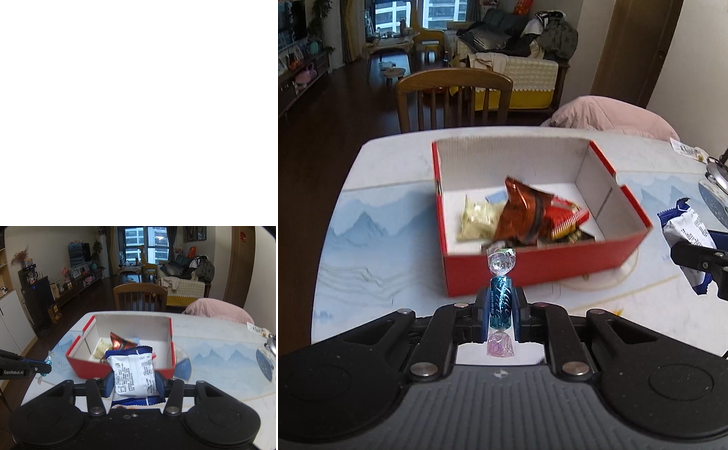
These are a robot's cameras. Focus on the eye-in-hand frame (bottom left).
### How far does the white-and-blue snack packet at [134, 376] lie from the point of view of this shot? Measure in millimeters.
137

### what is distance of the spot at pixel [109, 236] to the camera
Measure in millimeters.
3357

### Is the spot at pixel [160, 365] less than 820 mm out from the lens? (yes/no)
yes

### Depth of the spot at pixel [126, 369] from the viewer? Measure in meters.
0.141

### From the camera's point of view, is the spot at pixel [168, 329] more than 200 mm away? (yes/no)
yes

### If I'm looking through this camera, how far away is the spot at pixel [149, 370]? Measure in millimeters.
140

